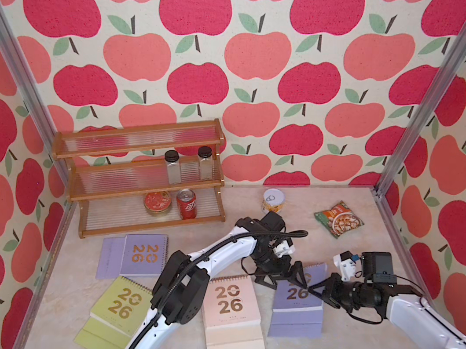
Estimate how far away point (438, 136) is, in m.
0.961
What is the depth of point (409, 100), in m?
0.996
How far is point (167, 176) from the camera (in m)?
0.996
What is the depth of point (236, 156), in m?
1.164
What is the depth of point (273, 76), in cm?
95.4
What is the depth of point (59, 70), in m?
0.925
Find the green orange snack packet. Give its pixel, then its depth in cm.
(343, 220), 109.4 cm
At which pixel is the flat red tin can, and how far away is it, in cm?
(156, 203), 111.6 cm
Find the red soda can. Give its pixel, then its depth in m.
(187, 199), 1.040 m
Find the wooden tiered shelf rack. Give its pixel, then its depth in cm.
(136, 176), 117.9 cm
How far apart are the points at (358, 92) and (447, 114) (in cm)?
25.1
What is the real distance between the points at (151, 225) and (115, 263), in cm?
18.7
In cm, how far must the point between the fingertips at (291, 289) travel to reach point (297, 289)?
2.8
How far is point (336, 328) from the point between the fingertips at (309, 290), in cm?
13.3
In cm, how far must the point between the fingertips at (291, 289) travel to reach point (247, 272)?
16.6
